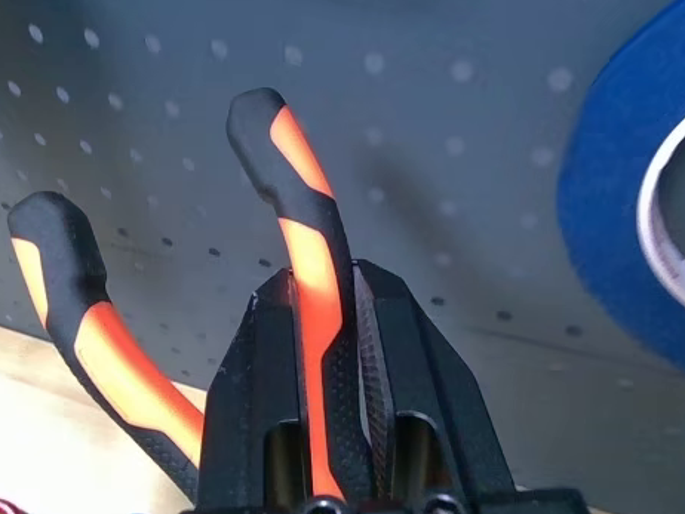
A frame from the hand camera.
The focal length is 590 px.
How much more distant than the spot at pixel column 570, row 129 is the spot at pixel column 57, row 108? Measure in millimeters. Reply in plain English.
Around 64 mm, I think.
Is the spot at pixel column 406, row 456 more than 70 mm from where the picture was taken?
Yes
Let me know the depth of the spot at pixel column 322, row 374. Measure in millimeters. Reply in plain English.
It's roughly 124 mm from the lens.
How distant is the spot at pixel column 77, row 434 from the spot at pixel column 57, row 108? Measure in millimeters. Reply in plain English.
Just about 197 mm.
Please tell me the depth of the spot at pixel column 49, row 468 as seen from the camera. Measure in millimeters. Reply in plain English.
Depth: 319 mm.
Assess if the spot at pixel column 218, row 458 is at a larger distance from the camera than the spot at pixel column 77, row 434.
No
